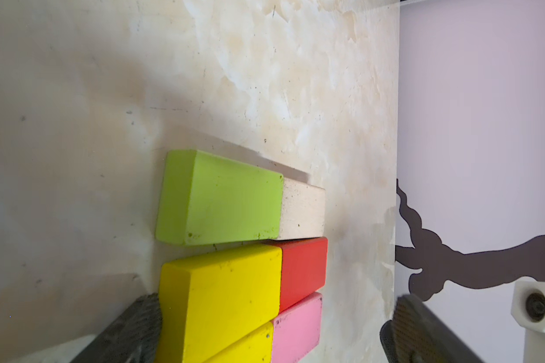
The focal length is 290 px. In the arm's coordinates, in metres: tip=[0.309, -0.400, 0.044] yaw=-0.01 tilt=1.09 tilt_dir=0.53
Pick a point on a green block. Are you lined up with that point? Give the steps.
Green block: at (221, 199)
Spot straight below the gripper: (227, 298)
Error right in the image ≈ -0.003 m
Error up in the image ≈ 0.034 m
Image right, in the arm's axes = (cos(yaw), sin(yaw)) = (cos(-0.01), sin(-0.01)) = (1.000, -0.010)
Image up, in the arm's axes = (-sin(yaw), cos(yaw)) = (0.010, 1.000)
Move = error right * image right + error up * image up = -0.003 * (1.000, -0.010) + 0.034 * (0.010, 1.000) = (-0.003, 0.034) m
New position = tip + move = (0.309, -0.400) + (-0.003, 0.034) = (0.306, -0.366) m
Distance to move = sqrt((-0.003)^2 + 0.034^2) = 0.034 m
Lined up (within 0.02 m)? 0.034 >= 0.02, so no
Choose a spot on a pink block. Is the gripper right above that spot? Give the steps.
Pink block: at (296, 336)
Spot straight below the gripper: (227, 298)
Error right in the image ≈ 0.057 m
Error up in the image ≈ -0.042 m
Image right, in the arm's axes = (cos(yaw), sin(yaw)) = (cos(-0.01), sin(-0.01)) = (1.000, -0.010)
Image up, in the arm's axes = (-sin(yaw), cos(yaw)) = (0.010, 1.000)
Move = error right * image right + error up * image up = 0.057 * (1.000, -0.010) + (-0.042) * (0.010, 1.000) = (0.057, -0.043) m
New position = tip + move = (0.309, -0.400) + (0.057, -0.043) = (0.366, -0.443) m
Distance to move = sqrt(0.057^2 + (-0.043)^2) = 0.071 m
Lined up (within 0.02 m)? 0.071 >= 0.02, so no
